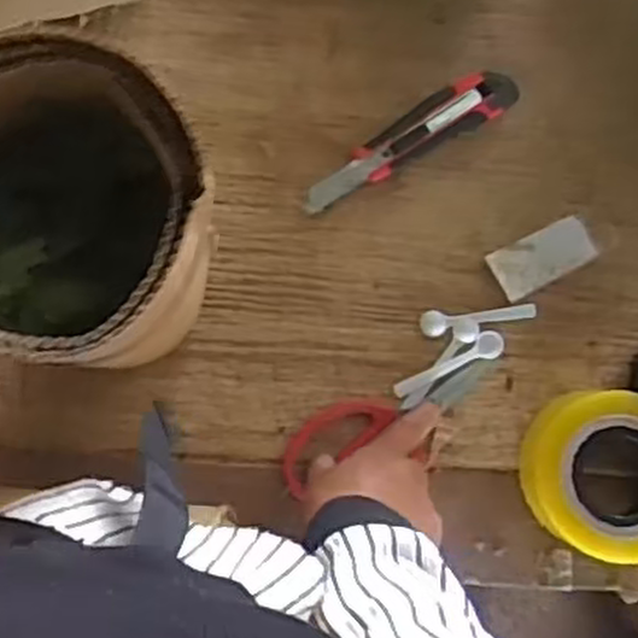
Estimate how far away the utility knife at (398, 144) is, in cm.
69.0
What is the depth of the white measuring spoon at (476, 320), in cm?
68.9
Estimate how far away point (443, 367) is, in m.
0.683
